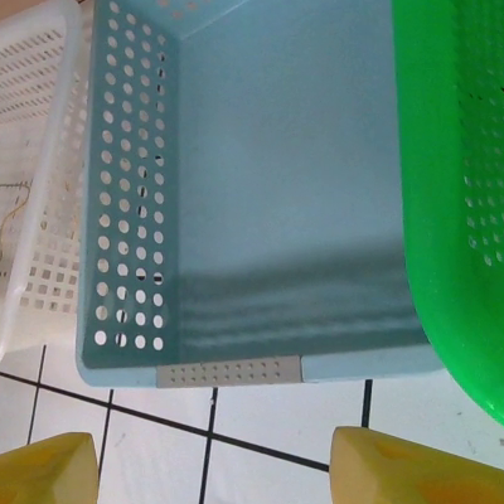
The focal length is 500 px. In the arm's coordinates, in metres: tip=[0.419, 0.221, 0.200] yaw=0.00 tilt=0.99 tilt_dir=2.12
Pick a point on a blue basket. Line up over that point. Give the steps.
Blue basket: pixel (276, 179)
Going straight down, the gripper lands at: (460, 443)
Offset right in the picture ≈ -0.079 m
Offset up in the picture ≈ 0.162 m
Picture right, in the arm's axes = (cos(yaw), sin(yaw)) = (cos(0.00), sin(0.00)) = (1.000, 0.000)
Picture up, in the arm's axes = (-sin(yaw), cos(yaw)) = (0.000, 1.000)
Move = offset right * picture right + offset up * picture up = -0.079 * (1.000, 0.000) + 0.162 * (0.000, 1.000) = (-0.079, 0.162) m
Goal = tip + move = (0.419, 0.221) + (-0.079, 0.162) = (0.340, 0.383) m
Distance to move = sqrt((-0.079)^2 + 0.162^2) = 0.180 m
Lined up to begin with (within 0.02 m)? 0.180 >= 0.02, so no
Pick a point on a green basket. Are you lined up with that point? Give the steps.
Green basket: pixel (478, 217)
Going straight down, the gripper lands at: (460, 443)
Offset right in the picture ≈ 0.037 m
Offset up in the picture ≈ 0.075 m
Picture right, in the arm's axes = (cos(yaw), sin(yaw)) = (cos(0.00), sin(0.00)) = (1.000, 0.000)
Picture up, in the arm's axes = (-sin(yaw), cos(yaw)) = (0.000, 1.000)
Move = offset right * picture right + offset up * picture up = 0.037 * (1.000, 0.000) + 0.075 * (0.000, 1.000) = (0.037, 0.075) m
Goal = tip + move = (0.419, 0.221) + (0.037, 0.075) = (0.456, 0.296) m
Distance to move = sqrt(0.037^2 + 0.075^2) = 0.084 m
Lined up (within 0.02 m)? 0.084 >= 0.02, so no
